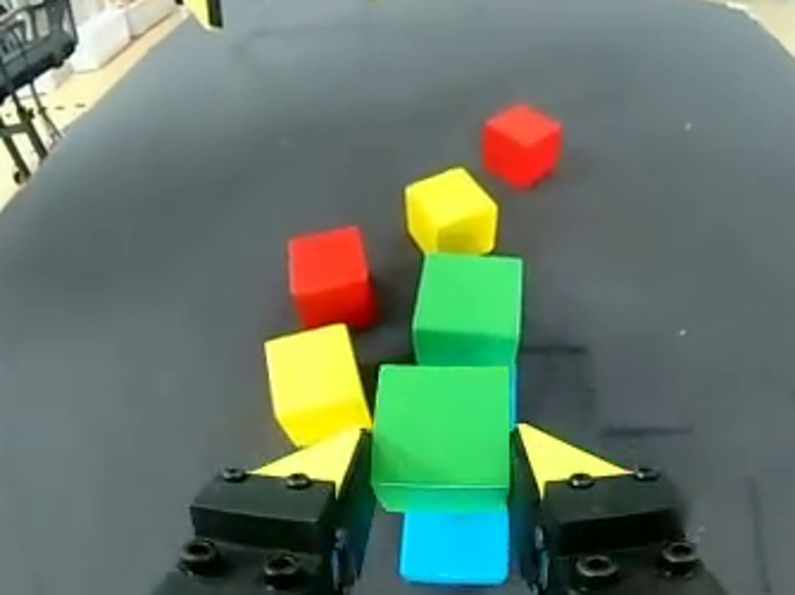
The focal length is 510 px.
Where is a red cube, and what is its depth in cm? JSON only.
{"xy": [524, 141], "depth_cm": 24.9}
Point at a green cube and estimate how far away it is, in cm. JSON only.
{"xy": [439, 415], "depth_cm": 10.6}
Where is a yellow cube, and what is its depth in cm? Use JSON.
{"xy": [313, 367], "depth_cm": 16.0}
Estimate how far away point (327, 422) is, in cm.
16.1
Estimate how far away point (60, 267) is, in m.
0.225
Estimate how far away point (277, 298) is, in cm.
21.7
